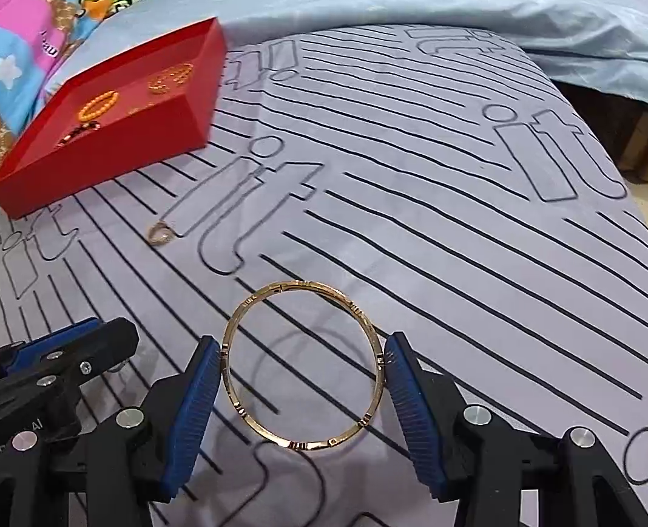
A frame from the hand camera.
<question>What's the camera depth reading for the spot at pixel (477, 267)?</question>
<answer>17 centimeters</answer>
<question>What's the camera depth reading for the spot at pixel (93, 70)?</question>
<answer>40 centimeters</answer>
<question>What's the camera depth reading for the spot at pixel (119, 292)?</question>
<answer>21 centimeters</answer>
